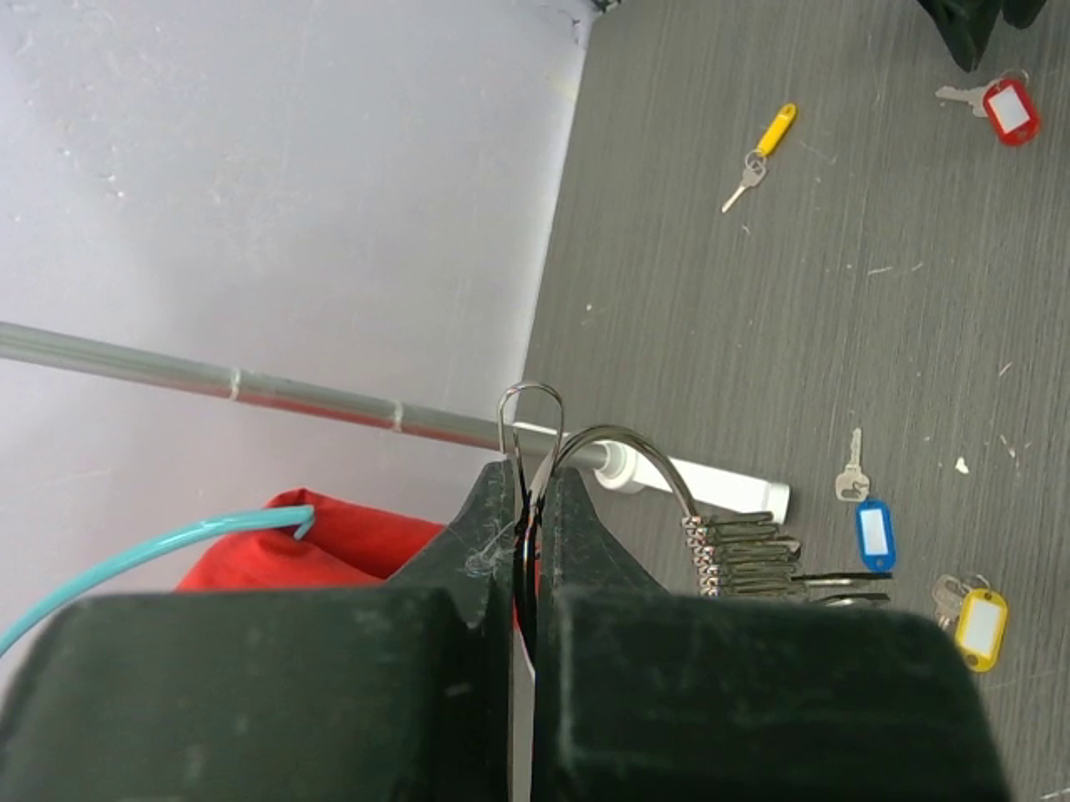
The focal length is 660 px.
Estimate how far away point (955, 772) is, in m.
0.03
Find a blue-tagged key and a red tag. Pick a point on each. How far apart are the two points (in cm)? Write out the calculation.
Blue-tagged key: at (871, 513), depth ≈ 44.2 cm
Red tag: at (1008, 107), depth ≈ 42.0 cm
Difference across the image ≈ 27.8 cm
Depth difference = 44.2 − 42.0 = 2.2 cm
Distance = √(difference across the image² + depth difference²) = √(27.8² + 2.2²) = 27.9 cm
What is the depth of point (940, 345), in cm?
43.0
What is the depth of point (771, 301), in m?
0.54
